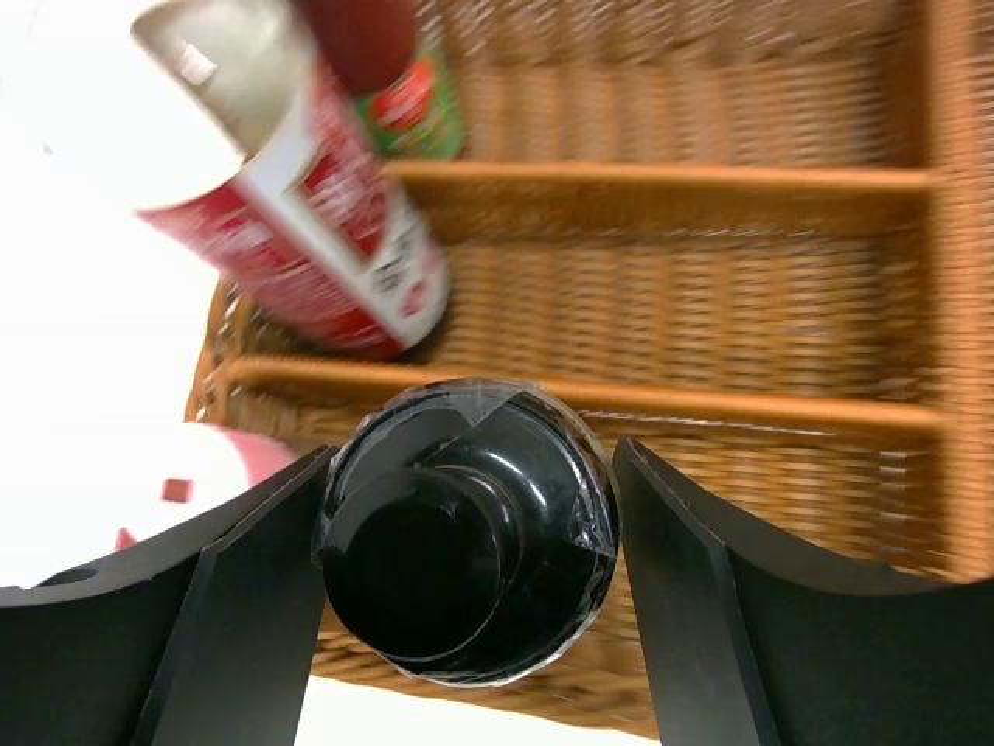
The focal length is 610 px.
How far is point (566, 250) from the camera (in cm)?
27.7
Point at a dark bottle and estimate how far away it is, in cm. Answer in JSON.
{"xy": [468, 540], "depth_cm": 8.2}
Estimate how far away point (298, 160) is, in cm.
14.7
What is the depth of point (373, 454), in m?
0.108
